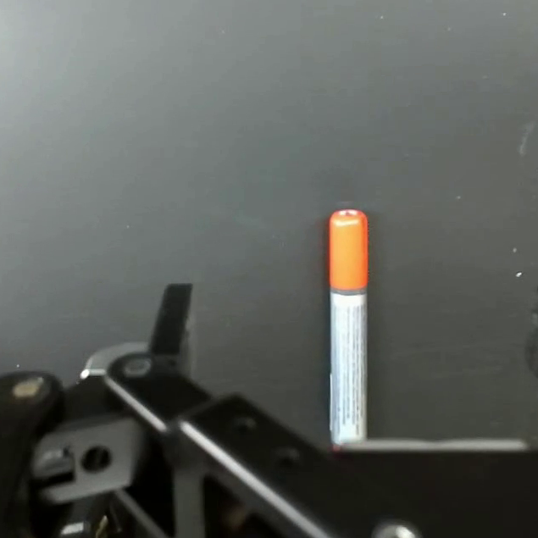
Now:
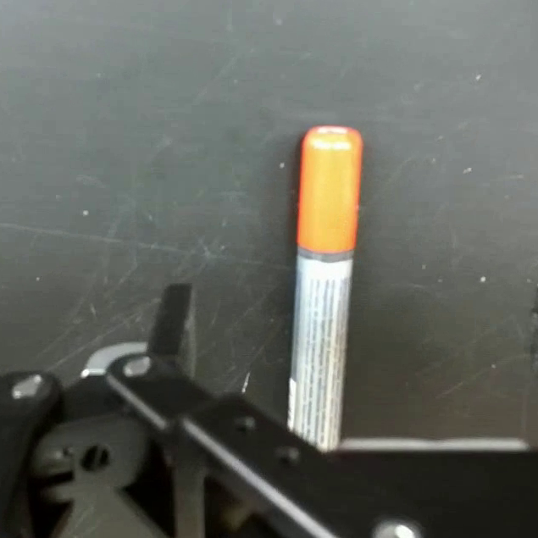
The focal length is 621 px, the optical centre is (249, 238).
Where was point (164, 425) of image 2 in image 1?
on the gripper
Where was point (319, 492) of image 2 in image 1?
on the gripper
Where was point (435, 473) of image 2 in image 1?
on the gripper
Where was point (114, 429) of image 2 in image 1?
on the gripper
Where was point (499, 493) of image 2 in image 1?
on the gripper
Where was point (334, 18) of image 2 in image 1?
out of view
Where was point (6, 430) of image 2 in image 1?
on the gripper
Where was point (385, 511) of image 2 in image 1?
on the gripper
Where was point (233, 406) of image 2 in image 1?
on the gripper
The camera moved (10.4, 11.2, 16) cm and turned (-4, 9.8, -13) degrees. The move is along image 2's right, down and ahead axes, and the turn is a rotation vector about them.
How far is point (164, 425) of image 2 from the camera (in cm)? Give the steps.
In image 1: it moves with the camera, so can't triangulate
Depth: about 9.6 cm
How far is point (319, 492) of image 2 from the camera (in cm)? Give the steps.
In image 1: it moves with the camera, so can't triangulate
Depth: about 7.7 cm
